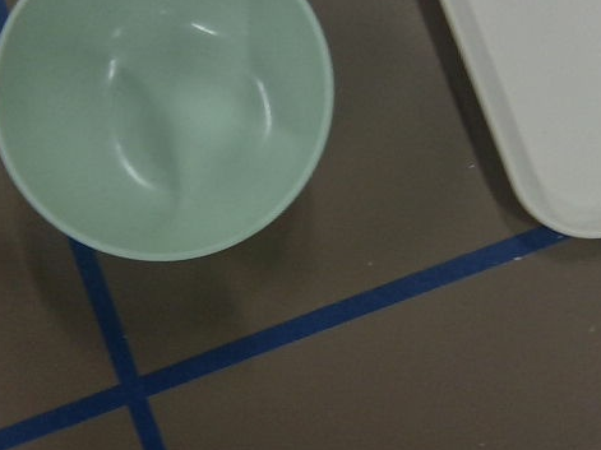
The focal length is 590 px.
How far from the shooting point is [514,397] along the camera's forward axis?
270mm

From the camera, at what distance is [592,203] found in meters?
0.27

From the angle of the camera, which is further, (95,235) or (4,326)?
(4,326)

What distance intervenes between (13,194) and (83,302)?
6.3cm

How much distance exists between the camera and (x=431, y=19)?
28.2cm

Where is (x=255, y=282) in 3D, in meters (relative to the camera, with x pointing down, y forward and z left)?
(0.027, 0.280, 0.021)

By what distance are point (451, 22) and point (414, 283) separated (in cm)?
12.4

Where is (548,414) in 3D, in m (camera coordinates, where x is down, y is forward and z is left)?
(0.086, 0.269, -0.113)

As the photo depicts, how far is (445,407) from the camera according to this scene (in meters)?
0.27

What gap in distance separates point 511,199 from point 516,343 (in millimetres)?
67

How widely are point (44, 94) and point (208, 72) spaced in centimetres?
7.3

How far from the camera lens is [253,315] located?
0.916 feet

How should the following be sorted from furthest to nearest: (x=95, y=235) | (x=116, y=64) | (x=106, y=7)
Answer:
(x=116, y=64) > (x=106, y=7) > (x=95, y=235)

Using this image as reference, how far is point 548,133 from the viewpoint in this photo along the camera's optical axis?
0.899 feet

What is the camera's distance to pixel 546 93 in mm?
275

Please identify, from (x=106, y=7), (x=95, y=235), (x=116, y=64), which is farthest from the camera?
(x=116, y=64)

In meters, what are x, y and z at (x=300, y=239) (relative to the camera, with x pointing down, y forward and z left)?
(0.007, 0.280, 0.000)

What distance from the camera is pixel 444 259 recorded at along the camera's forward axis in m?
0.28

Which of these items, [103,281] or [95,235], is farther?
[103,281]

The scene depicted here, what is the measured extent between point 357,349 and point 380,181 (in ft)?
0.26

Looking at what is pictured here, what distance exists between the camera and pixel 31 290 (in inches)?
11.24

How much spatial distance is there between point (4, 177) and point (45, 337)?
8.0 cm
